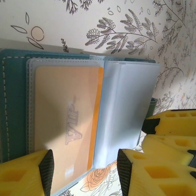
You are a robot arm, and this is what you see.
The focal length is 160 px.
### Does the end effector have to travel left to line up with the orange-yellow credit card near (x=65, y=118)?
yes

